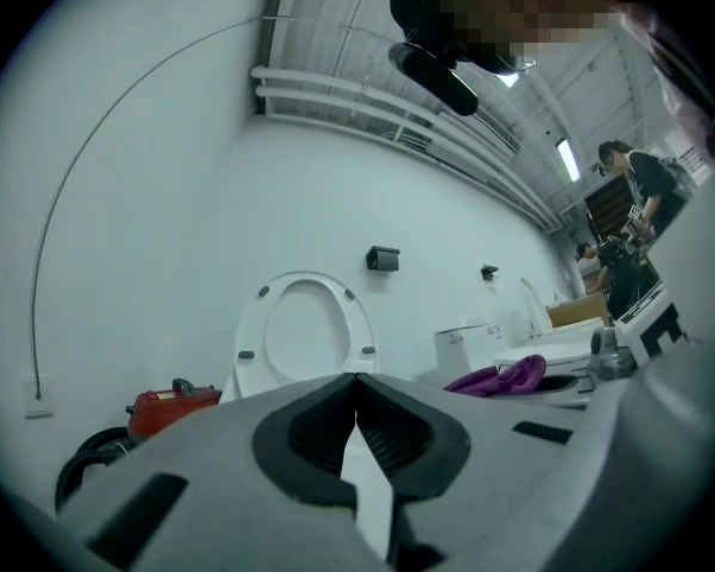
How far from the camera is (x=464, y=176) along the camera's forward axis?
1968 mm

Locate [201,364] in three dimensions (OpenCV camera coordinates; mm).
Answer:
(-671, 343, 588)

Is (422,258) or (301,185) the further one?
(422,258)

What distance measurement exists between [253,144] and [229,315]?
131.0 cm

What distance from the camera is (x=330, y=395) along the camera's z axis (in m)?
0.081

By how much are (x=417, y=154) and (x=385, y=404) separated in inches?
93.08

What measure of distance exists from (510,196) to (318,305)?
3.641 metres

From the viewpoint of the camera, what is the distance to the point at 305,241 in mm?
950

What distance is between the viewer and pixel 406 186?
1446 millimetres

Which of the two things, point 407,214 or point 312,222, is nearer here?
point 312,222

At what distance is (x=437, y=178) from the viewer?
1.738 m

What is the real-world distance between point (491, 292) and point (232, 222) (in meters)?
2.030

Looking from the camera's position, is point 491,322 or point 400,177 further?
point 400,177

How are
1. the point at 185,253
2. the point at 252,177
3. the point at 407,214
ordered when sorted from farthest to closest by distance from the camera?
the point at 407,214 > the point at 252,177 > the point at 185,253

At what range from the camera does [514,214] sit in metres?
2.499

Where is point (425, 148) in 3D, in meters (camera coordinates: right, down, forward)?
(0.825, -1.644, 1.779)

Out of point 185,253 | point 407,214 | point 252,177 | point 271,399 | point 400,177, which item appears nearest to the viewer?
point 271,399

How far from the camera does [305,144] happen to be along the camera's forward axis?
1235mm

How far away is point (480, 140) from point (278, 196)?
2.364 metres

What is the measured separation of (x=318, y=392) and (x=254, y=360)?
38.2 cm

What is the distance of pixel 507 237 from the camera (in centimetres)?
196.0

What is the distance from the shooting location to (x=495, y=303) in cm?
140.9

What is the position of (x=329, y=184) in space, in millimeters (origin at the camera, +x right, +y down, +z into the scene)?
(-192, -709, 1146)
